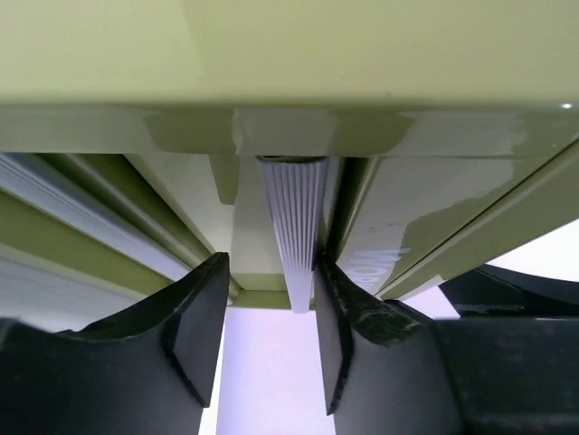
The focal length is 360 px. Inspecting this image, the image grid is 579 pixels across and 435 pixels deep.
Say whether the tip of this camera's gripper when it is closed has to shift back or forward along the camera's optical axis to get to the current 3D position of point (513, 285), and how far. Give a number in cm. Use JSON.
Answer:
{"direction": "forward", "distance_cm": 7.2}

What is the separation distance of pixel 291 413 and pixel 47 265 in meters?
0.542

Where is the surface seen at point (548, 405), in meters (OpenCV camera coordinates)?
(0.022, 0.015, 0.029)

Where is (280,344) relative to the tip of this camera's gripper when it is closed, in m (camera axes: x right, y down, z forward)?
(0.000, 0.206, 0.490)

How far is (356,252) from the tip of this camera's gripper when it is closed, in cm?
4.2

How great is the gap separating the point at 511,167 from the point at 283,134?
1.69 inches

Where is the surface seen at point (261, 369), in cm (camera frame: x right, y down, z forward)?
(-3.8, 26.2, 62.6)

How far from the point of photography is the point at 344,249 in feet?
0.389

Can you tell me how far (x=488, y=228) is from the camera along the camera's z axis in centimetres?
9.2

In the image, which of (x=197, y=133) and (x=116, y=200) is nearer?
(x=197, y=133)

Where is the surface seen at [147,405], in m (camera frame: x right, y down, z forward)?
(-0.025, 0.034, 0.065)

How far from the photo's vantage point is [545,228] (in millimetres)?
90

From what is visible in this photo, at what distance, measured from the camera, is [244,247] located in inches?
6.16

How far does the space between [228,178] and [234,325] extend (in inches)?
23.69

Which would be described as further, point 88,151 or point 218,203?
point 218,203

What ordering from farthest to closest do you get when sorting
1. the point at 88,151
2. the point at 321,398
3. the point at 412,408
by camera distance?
1. the point at 321,398
2. the point at 88,151
3. the point at 412,408

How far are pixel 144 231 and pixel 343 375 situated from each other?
0.084 m

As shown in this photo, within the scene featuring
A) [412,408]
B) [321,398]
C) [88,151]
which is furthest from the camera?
[321,398]

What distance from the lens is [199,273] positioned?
0.379ft

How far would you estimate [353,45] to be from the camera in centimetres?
4.9

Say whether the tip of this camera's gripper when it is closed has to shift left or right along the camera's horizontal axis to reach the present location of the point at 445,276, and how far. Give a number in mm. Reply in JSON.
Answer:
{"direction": "right", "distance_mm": 72}

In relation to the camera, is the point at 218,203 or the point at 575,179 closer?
the point at 575,179

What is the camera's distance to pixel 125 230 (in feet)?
0.382

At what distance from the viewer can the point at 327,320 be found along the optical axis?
97 millimetres

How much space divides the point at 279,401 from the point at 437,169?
62.9 centimetres

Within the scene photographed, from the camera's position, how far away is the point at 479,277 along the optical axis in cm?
22.7

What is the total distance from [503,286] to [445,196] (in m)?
0.184
